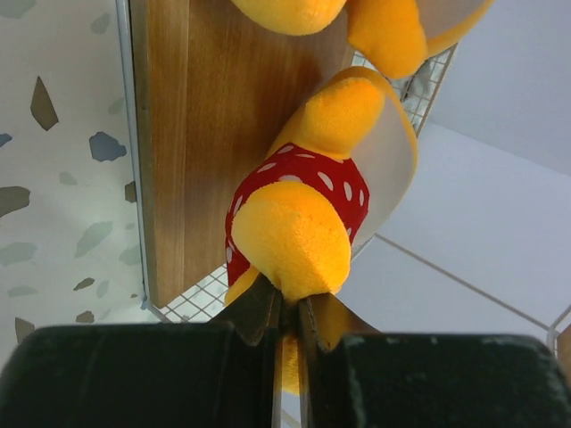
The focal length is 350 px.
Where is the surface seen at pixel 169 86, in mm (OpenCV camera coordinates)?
(-52, -56, 148)

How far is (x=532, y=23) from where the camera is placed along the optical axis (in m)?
0.47

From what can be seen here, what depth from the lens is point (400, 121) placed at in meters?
0.18

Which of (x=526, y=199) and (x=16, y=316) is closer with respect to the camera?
(x=16, y=316)

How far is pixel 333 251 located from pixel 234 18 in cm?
12.1

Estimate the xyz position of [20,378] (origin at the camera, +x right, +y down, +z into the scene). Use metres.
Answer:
(-0.025, 0.014, 0.031)

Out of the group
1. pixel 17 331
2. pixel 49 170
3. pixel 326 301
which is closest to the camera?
pixel 326 301

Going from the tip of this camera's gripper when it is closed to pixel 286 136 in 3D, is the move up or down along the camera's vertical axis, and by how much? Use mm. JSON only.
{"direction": "up", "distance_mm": 62}

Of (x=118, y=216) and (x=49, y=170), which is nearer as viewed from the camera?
(x=49, y=170)

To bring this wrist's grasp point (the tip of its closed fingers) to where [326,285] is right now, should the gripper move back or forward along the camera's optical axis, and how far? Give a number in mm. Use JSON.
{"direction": "back", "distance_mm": 50}

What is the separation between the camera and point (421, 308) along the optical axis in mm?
554

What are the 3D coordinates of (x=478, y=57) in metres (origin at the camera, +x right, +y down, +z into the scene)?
(0.295, -0.257, 0.551)

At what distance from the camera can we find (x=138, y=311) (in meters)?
0.23

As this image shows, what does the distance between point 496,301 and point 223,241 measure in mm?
514

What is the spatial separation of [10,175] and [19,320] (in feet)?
0.24

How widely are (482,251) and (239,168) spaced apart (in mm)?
520

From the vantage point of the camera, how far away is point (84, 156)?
0.14 m

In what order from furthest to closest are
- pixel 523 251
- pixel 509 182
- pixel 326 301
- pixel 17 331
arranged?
pixel 509 182, pixel 523 251, pixel 17 331, pixel 326 301

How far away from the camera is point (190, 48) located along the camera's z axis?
146 mm

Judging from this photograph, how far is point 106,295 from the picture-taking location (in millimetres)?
195

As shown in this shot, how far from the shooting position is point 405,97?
1.269 ft

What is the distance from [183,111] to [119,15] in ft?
0.14

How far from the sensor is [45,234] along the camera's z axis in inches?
5.81

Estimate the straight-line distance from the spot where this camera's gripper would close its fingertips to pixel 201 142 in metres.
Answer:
0.08

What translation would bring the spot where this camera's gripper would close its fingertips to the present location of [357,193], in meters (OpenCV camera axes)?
(0.031, -0.029, 0.009)

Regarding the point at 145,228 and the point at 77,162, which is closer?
the point at 77,162

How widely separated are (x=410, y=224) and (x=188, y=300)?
0.46 m
